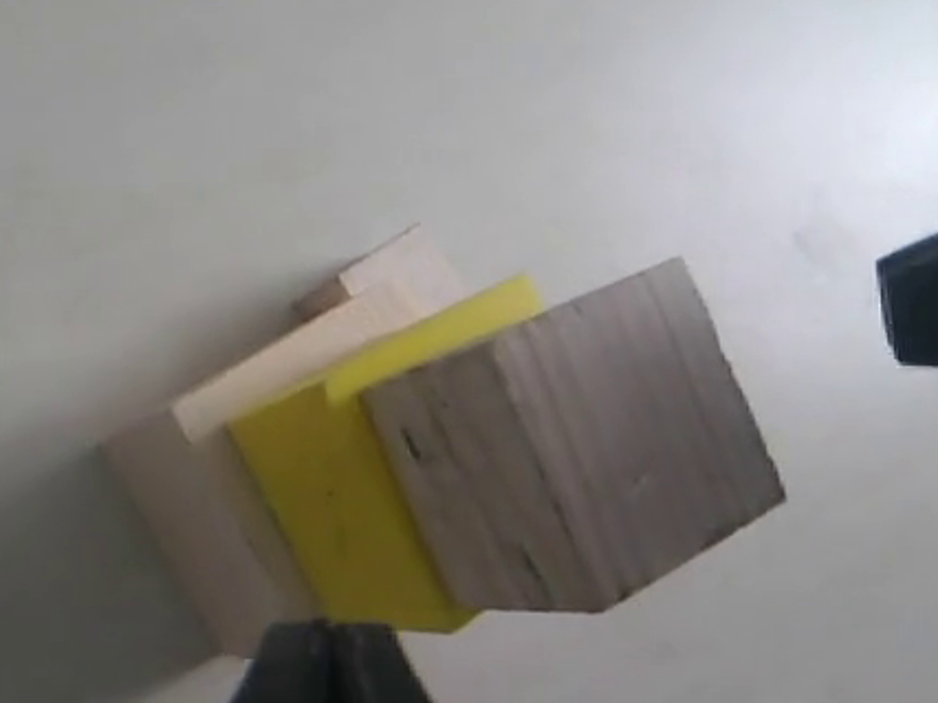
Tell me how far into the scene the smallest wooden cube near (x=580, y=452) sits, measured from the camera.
18.4 centimetres.

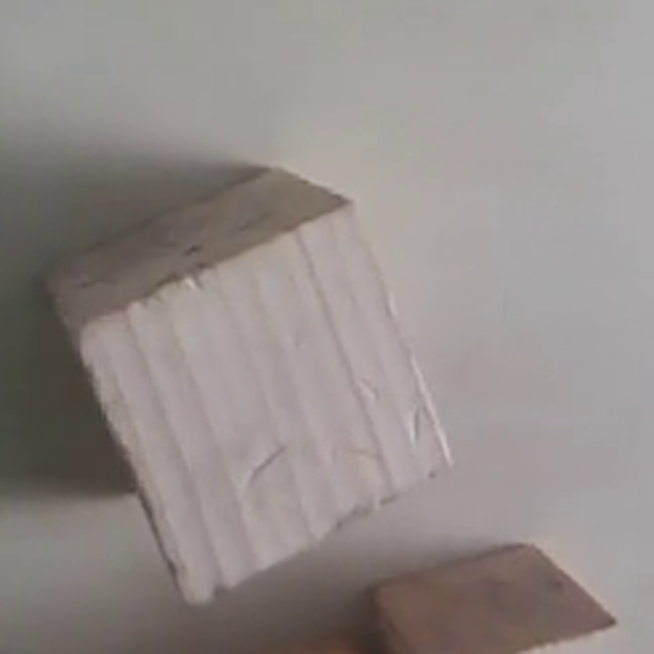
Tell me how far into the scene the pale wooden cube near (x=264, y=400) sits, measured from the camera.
21.1 centimetres.

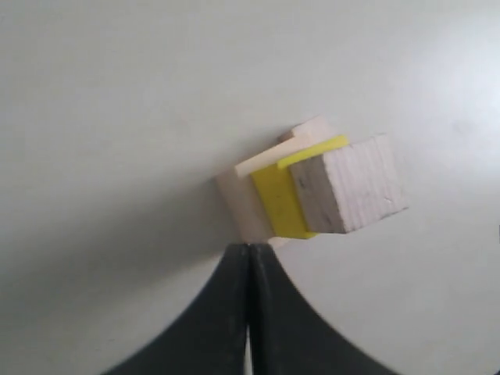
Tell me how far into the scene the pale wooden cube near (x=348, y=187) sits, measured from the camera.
22.9 centimetres.

